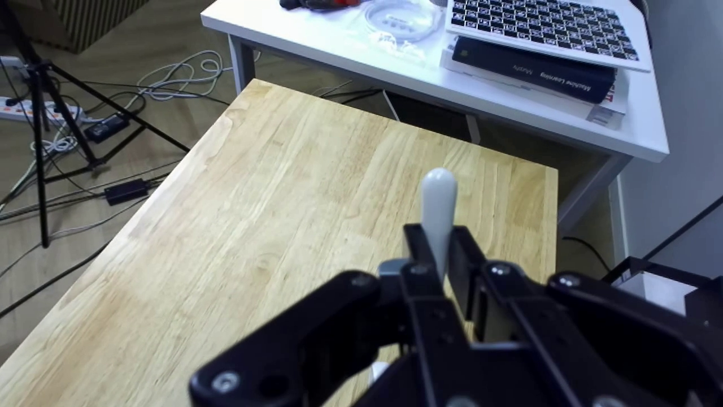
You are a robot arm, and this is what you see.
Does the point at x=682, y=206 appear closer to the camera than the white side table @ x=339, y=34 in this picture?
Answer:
no
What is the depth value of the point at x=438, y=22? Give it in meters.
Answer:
about 0.784 m
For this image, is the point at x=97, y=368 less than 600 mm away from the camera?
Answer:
yes
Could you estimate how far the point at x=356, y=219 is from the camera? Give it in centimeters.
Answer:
about 54.0 cm
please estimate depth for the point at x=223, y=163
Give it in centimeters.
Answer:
about 57.3 cm
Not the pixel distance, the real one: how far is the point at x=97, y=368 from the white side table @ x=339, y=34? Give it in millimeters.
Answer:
about 610 mm
